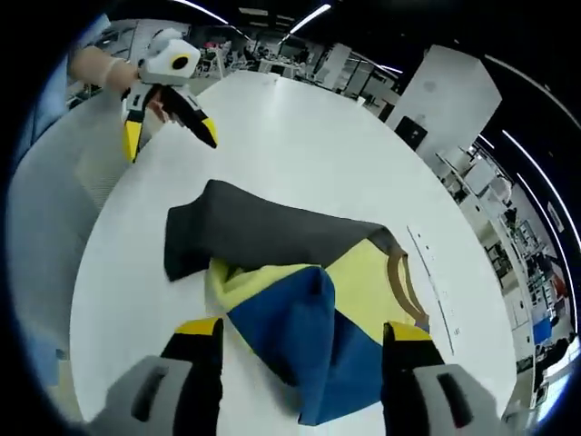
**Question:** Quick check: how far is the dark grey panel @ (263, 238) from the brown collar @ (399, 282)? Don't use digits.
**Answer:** twenty-one centimetres

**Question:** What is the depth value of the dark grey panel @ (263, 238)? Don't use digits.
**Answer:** nineteen centimetres

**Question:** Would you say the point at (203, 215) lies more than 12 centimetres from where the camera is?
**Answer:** yes

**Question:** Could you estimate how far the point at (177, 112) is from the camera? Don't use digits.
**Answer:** twenty-one centimetres

